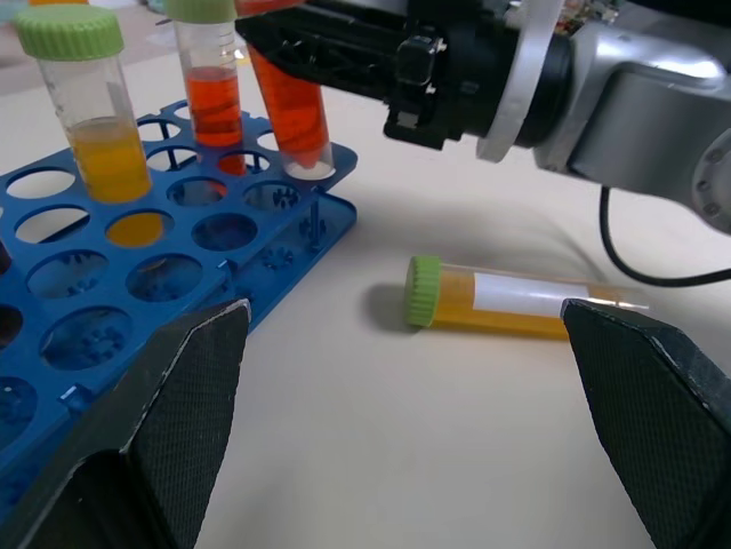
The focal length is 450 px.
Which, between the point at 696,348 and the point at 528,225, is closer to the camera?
the point at 696,348

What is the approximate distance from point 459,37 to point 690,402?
0.489 feet

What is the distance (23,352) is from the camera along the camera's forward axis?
0.144 m

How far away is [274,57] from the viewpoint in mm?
190

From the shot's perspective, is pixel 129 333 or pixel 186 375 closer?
pixel 186 375

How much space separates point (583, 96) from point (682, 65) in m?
0.034

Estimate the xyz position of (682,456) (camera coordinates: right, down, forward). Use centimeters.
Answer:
(4.5, 2.6, 6.4)

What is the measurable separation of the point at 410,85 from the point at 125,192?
5.45 inches

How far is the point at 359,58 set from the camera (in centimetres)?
17.7

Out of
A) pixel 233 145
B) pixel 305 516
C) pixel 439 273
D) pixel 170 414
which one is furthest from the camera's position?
pixel 233 145

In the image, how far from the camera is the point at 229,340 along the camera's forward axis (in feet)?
0.292

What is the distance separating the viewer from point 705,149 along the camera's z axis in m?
0.168

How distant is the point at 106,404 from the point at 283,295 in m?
0.173

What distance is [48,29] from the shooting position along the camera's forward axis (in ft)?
0.524

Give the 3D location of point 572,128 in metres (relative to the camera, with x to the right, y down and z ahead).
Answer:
(0.082, -0.059, 0.179)

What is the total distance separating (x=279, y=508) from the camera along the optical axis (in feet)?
0.507

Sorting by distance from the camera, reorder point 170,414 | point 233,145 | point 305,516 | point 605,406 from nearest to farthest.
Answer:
point 170,414 < point 605,406 < point 305,516 < point 233,145

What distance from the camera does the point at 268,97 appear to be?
217 mm

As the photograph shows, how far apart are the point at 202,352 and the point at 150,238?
6.28 inches

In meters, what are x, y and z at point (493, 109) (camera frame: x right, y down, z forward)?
(0.050, -0.065, 0.176)

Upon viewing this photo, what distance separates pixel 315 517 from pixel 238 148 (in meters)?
0.195

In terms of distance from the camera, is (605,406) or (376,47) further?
(376,47)

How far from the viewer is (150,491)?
0.059 metres
